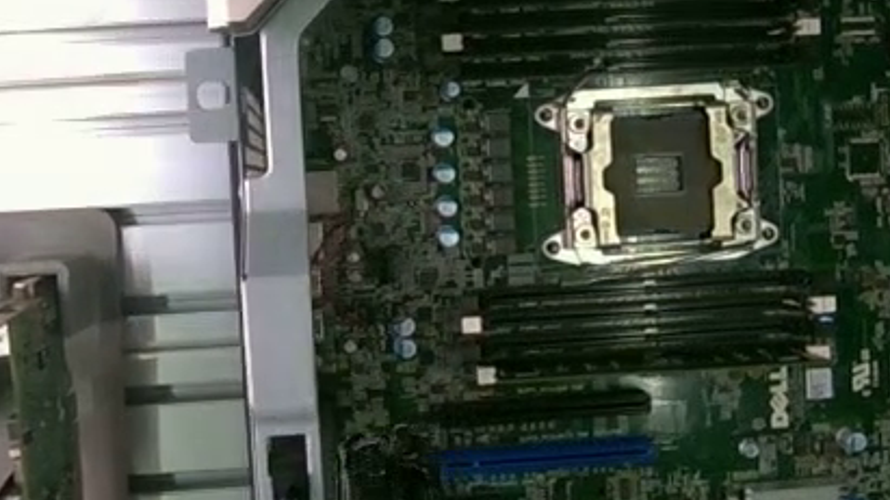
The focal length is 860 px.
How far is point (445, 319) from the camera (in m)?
0.36
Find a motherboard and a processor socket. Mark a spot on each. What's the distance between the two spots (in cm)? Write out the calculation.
Motherboard: at (642, 213), depth: about 35.9 cm
Processor socket: at (657, 154), depth: about 35.9 cm
Difference across the image: about 2.5 cm
Depth difference = 35.9 - 35.9 = 0.0 cm
Total distance = sqrt(difference across the image^2 + depth difference^2) = sqrt(2.5^2 + 0.0^2) = 2.5 cm
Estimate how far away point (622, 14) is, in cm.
35.6
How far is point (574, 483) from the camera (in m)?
0.37
